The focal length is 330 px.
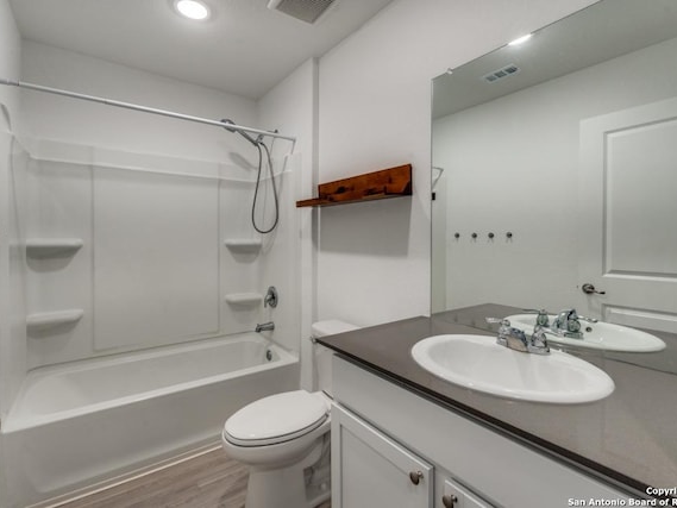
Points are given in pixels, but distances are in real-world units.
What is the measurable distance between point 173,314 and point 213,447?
104 centimetres

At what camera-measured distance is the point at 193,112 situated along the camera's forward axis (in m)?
2.63

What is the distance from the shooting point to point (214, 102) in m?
2.73

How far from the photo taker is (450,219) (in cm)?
145

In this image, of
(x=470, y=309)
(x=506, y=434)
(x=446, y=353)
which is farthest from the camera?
(x=470, y=309)

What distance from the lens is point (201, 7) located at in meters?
1.73

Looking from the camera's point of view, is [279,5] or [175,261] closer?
[279,5]

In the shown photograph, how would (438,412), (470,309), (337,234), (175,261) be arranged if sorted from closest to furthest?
(438,412) → (470,309) → (337,234) → (175,261)

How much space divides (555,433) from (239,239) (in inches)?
102

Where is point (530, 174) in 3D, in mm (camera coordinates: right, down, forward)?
(707, -294, 1200)

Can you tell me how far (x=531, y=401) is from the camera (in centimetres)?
74

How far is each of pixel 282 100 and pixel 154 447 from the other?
247 cm

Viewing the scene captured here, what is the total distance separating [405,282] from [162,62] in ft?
7.41

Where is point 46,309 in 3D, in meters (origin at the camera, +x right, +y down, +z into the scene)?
(-1.87, 0.36, 2.10)

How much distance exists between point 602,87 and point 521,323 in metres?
0.81

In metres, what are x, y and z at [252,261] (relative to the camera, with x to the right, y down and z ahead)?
(-0.77, 0.07, 2.94)

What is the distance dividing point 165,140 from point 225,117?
54 centimetres

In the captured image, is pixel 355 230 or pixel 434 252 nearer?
pixel 434 252

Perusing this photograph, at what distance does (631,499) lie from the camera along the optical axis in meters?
0.52

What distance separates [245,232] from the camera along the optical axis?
289cm

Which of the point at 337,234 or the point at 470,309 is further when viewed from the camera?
the point at 337,234

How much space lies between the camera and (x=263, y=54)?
7.15 feet

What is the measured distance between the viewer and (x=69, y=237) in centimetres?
217
